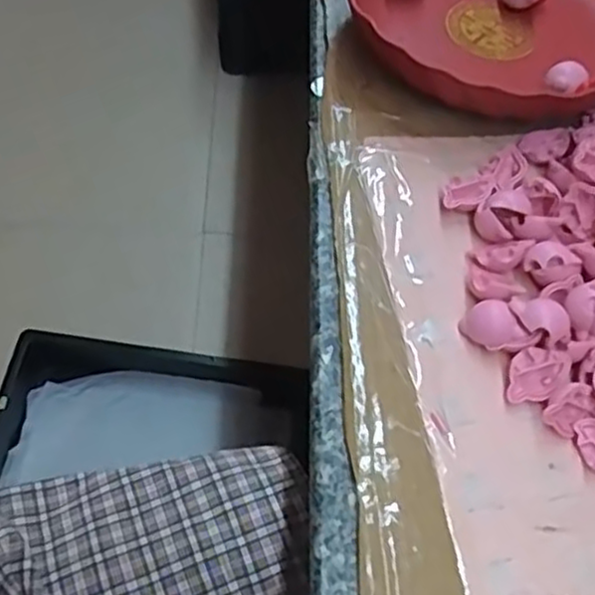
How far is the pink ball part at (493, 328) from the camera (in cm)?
40.6
